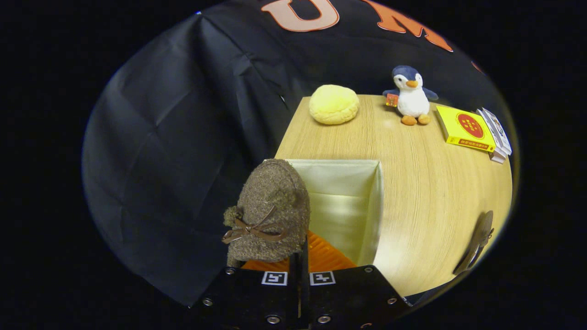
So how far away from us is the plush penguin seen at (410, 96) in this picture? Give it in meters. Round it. 0.30 m
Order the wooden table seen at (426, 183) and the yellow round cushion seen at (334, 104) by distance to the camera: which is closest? The wooden table
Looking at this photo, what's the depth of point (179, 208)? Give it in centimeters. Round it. 46 cm
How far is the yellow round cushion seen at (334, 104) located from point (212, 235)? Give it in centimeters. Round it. 82 cm
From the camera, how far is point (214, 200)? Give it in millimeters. 630 mm
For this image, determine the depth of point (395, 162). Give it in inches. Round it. 13 in
